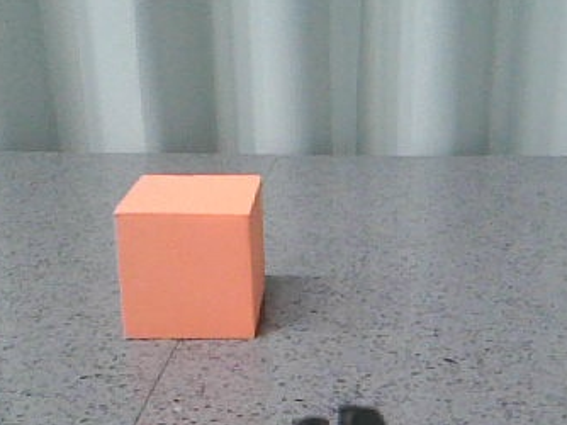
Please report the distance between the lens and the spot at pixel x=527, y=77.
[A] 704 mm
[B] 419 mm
A

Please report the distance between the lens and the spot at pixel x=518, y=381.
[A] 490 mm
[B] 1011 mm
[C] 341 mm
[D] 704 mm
C

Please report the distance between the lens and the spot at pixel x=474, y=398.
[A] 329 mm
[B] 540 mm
A

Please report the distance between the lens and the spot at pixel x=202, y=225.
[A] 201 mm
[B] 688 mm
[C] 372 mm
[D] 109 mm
C

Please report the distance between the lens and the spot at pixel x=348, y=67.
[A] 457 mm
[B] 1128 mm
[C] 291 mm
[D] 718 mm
D

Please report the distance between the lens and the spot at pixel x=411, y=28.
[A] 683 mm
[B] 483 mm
A

